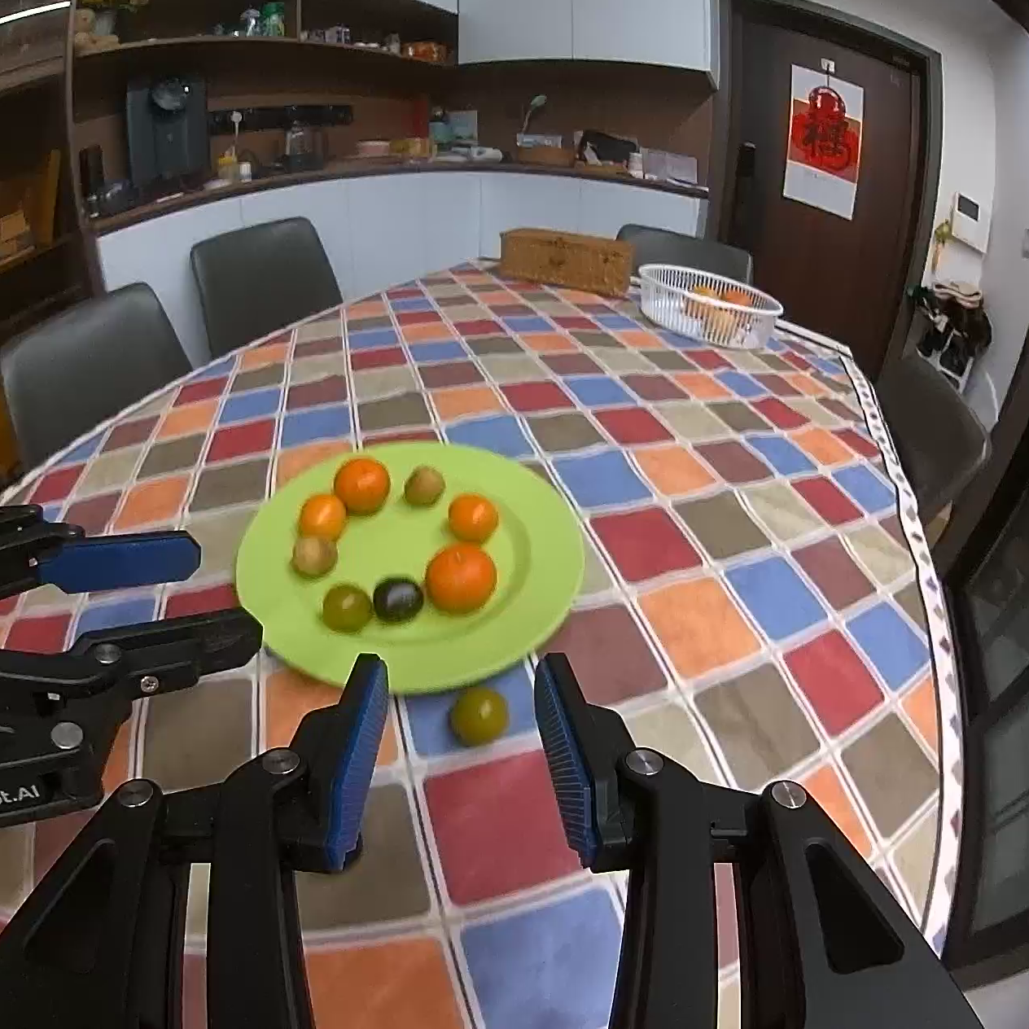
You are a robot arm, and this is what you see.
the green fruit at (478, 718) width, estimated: 28 millimeters
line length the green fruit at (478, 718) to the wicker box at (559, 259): 883 millimeters
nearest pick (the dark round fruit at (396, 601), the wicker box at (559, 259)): the dark round fruit
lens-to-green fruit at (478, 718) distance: 222 millimeters
